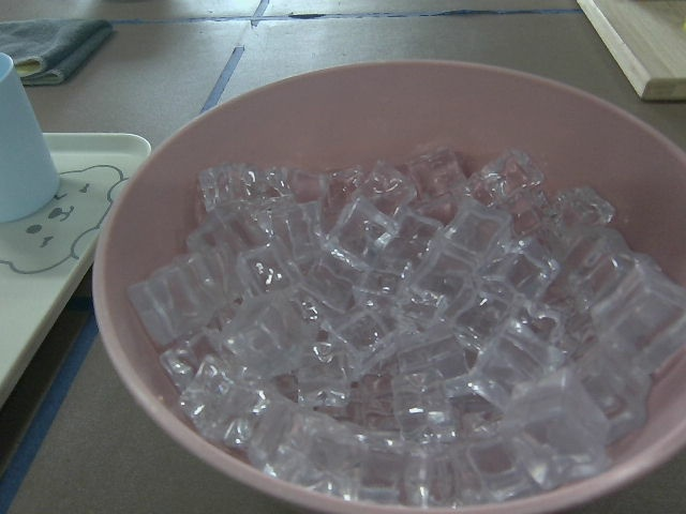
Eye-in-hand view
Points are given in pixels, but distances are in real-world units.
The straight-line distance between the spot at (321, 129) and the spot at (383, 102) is 33 mm.
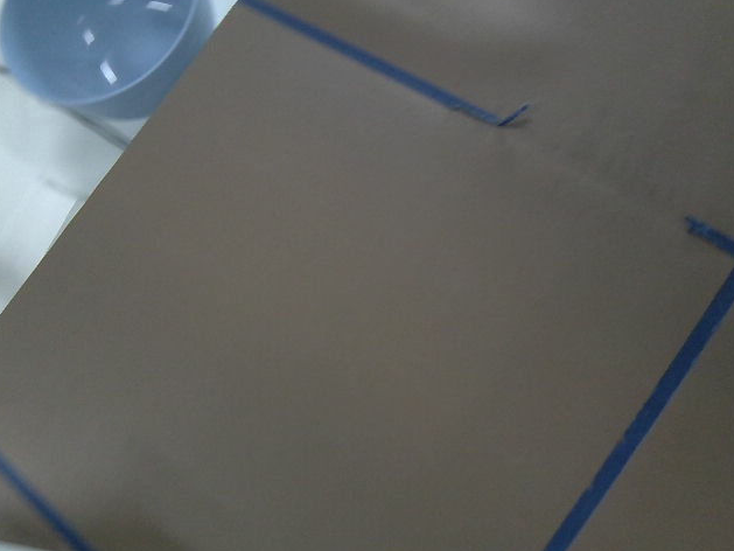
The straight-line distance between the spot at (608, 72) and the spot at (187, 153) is 315 mm.
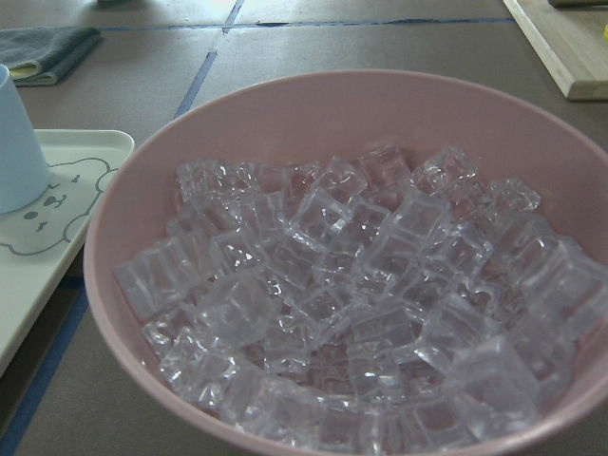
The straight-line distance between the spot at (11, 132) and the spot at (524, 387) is 333 mm.
